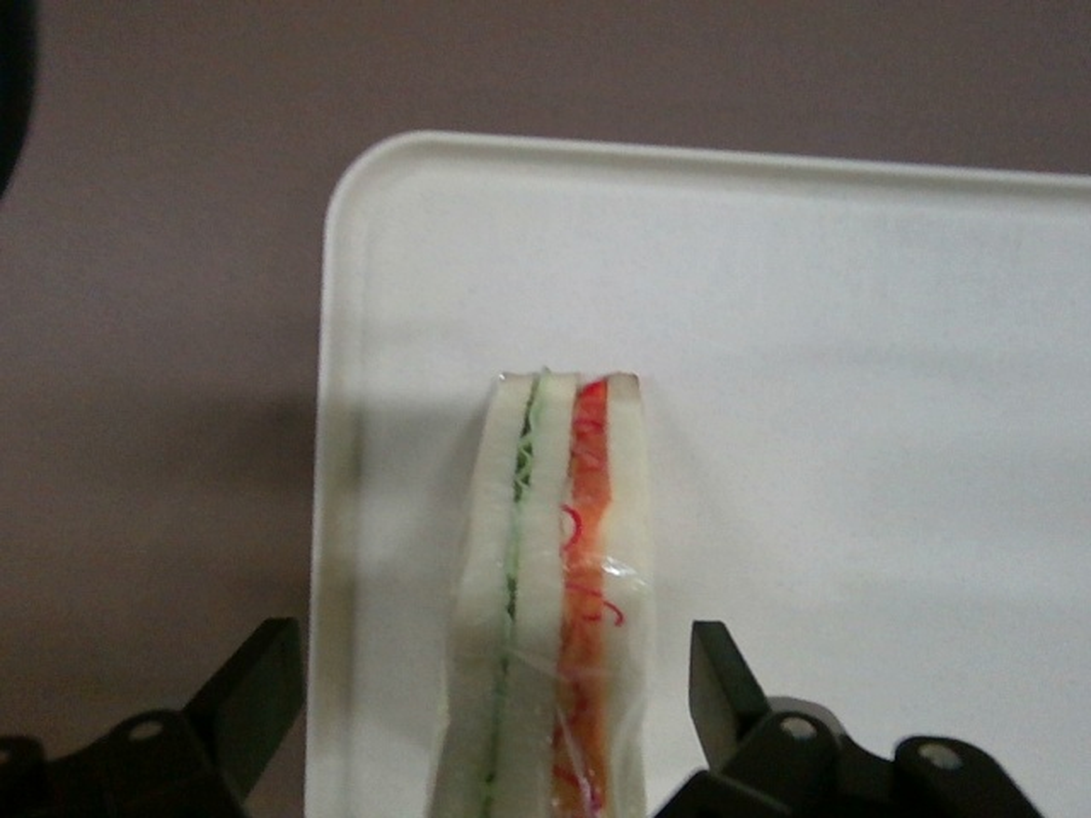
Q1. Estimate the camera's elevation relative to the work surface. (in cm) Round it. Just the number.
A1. 23

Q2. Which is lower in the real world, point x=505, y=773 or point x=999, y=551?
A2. point x=999, y=551

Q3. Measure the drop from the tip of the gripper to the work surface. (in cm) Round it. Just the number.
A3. 7

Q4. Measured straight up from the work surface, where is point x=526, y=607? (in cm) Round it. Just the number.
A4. 9

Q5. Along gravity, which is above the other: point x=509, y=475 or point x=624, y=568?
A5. point x=624, y=568

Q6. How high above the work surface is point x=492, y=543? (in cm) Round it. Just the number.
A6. 8

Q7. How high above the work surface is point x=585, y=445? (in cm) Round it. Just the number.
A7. 5

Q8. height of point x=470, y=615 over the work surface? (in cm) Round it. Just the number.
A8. 9

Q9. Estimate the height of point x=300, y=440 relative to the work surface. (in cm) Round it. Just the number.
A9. 0

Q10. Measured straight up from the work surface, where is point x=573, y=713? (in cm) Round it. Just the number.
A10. 9

